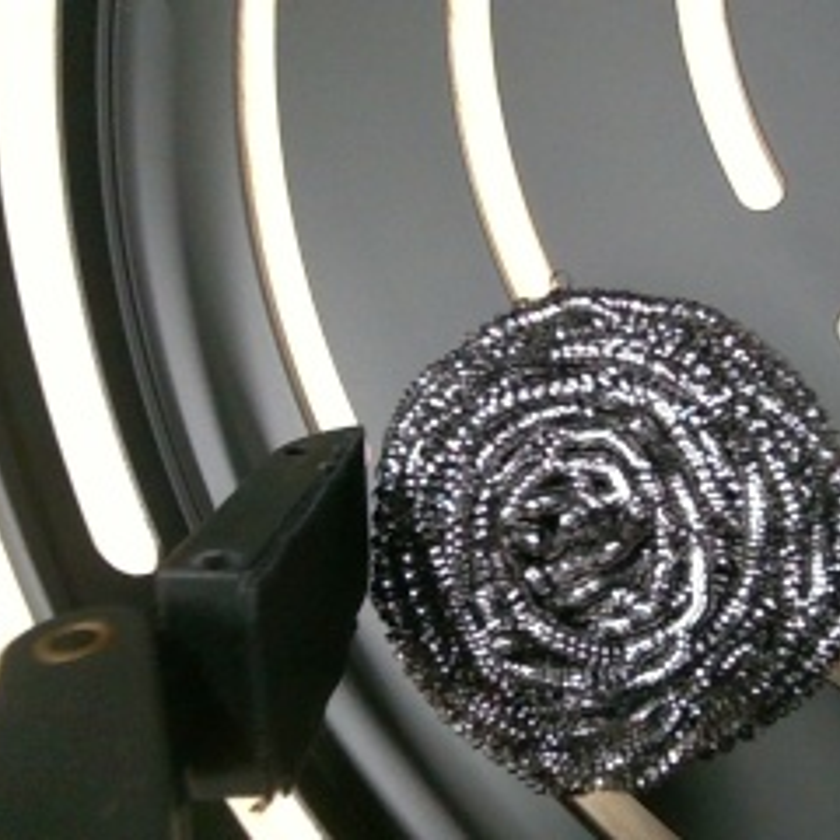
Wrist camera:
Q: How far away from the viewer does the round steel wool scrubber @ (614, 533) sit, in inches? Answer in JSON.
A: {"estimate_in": 2.9}
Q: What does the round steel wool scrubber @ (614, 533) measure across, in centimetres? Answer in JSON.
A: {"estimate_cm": 5.0}
